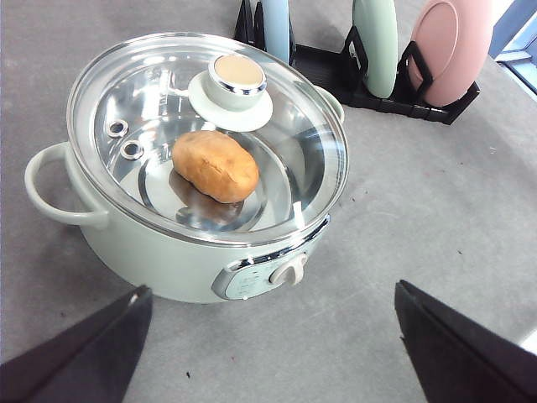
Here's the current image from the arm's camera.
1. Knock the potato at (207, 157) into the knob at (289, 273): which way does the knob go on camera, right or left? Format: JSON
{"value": "right"}
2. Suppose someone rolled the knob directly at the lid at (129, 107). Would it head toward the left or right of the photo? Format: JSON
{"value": "left"}
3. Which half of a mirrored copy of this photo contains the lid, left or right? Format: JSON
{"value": "right"}
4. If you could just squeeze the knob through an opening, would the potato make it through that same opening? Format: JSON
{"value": "no"}
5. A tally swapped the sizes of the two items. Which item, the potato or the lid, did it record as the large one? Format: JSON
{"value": "the potato"}
